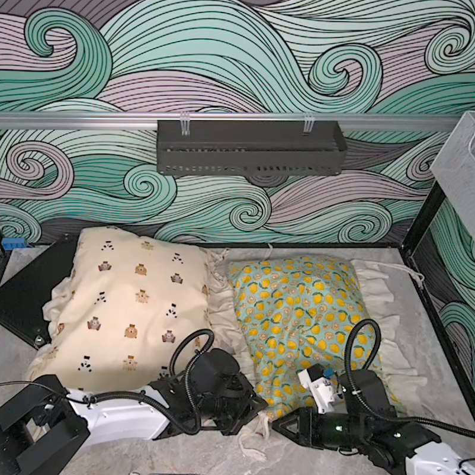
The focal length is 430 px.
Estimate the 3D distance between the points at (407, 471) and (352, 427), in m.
0.121
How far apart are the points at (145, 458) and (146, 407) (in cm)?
31.9
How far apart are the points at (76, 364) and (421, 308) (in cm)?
86.2
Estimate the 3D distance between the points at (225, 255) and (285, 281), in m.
0.242
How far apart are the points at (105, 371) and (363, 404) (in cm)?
49.4
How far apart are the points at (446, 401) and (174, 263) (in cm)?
67.3
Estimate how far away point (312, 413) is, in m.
0.739
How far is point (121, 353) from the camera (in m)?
0.909
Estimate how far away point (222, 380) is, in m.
0.682
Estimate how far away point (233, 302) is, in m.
1.044
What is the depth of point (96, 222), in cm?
122.1
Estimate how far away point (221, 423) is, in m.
0.784
